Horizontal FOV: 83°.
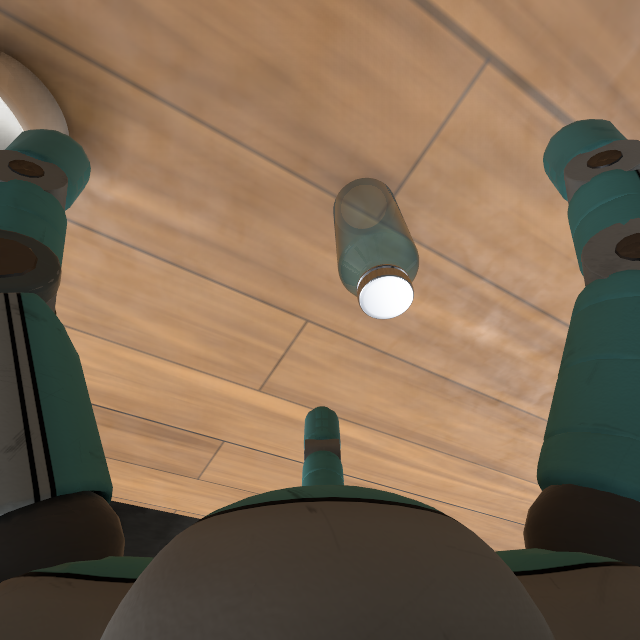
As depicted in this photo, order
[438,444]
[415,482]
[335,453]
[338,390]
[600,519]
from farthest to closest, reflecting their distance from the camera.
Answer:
[415,482], [438,444], [338,390], [335,453], [600,519]

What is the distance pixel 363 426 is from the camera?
1.669 feet

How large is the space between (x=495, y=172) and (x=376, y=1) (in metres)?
0.147

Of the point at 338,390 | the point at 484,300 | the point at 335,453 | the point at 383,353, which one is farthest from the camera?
the point at 338,390

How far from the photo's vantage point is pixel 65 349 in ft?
0.244

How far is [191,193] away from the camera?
0.298 meters

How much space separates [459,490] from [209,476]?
427mm

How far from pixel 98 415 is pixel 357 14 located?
1.718ft

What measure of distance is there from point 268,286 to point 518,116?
24.5 cm

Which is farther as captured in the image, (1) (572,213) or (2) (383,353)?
(2) (383,353)

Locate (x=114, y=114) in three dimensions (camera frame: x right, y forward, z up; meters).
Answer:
(-0.148, 0.262, 0.148)

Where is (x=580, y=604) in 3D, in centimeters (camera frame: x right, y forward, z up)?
(3.1, 4.3, -3.3)

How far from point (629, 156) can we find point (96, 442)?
14.7 centimetres

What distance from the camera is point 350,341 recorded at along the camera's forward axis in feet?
1.329

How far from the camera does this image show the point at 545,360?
0.426 meters

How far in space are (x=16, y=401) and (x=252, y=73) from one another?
0.851 ft

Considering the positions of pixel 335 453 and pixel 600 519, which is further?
pixel 335 453

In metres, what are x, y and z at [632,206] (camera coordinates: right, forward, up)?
(0.075, 0.087, 0.027)

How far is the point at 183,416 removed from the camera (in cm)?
49.1

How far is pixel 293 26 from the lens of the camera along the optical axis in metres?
0.231

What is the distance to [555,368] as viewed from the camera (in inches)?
17.13

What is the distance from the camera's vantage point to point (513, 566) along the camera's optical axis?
0.050m

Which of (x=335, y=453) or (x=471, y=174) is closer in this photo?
(x=335, y=453)
